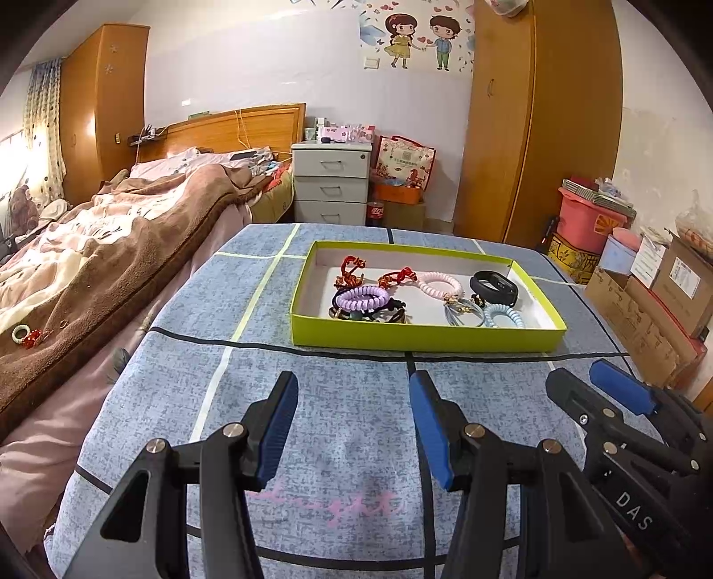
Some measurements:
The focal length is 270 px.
Q: How far away from the viewer does the spot at x=573, y=234 sit? [millimeters] A rough figure will do. Say it as you would aloud.
A: Eight hundred six millimetres
Q: Distance of the spot at x=119, y=295 from the lens? [millimeters] A rough figure will do. Say it as you would aloud.
A: Three hundred seventy-three millimetres
Q: Checking: how far is the spot at x=297, y=479 from my camera right now? [millimeters] A rough figure will do. Say it as you would aloud.
A: One hundred forty-three millimetres
Q: Distance of the spot at x=421, y=525 from the lens? [millimeters] A rough figure will do. Say it as you would aloud.
A: One hundred eighteen millimetres
Q: How far is the spot at x=119, y=295 located from the spot at x=252, y=130? [millimeters] A rough figure will do. Say it as you would aloud.
A: One thousand five hundred thirty-nine millimetres
Q: Find the distance between the spot at x=252, y=130 and the camera. [millimeters] A rough figure will do. Say it as you would aloud.
A: One thousand four hundred fifteen millimetres
Q: I want to know how far the spot at x=465, y=178 is from the spot at x=352, y=426. [millimeters] A rough figure will do. Say it as you would aloud.
A: One thousand seven hundred twenty-nine millimetres
